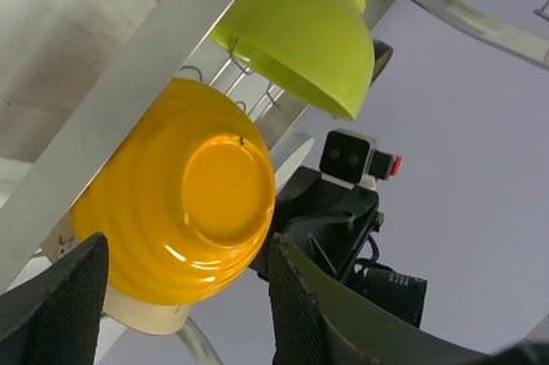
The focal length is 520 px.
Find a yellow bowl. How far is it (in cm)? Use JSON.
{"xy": [181, 201], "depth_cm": 23.5}
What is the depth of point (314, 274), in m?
0.110
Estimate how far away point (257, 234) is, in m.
0.259
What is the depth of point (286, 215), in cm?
39.7
